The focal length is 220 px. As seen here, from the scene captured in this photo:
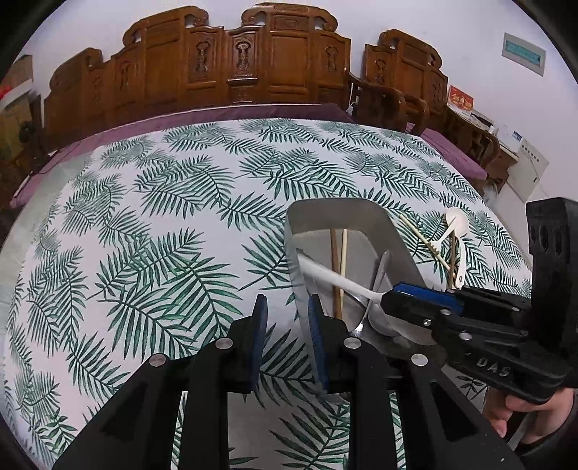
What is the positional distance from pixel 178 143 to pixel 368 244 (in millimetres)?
463

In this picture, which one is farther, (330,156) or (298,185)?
(330,156)

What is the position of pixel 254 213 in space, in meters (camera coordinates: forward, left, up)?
(0.304, 0.047, 0.045)

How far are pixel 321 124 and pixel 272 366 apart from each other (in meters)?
0.600

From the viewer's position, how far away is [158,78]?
2.620ft

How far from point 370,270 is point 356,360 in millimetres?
203

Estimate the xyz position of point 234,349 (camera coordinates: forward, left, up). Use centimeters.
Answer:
(7.9, 2.1, -4.1)

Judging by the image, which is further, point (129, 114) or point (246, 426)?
point (129, 114)

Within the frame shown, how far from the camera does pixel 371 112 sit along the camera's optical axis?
0.815m

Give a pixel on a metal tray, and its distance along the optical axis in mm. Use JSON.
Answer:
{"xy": [335, 209], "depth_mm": 268}

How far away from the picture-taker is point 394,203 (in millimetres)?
352

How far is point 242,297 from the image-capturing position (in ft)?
0.739

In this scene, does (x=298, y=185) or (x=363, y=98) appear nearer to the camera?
(x=298, y=185)

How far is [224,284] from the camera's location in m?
0.232

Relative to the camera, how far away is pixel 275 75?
0.937 m

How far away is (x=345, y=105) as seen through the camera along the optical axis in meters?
1.059

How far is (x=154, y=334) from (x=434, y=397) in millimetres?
235

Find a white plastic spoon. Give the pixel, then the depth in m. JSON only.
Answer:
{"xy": [335, 280], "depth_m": 0.215}

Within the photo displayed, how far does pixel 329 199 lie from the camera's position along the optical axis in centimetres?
25.5

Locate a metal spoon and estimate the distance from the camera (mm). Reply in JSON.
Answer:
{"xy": [379, 274], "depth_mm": 250}
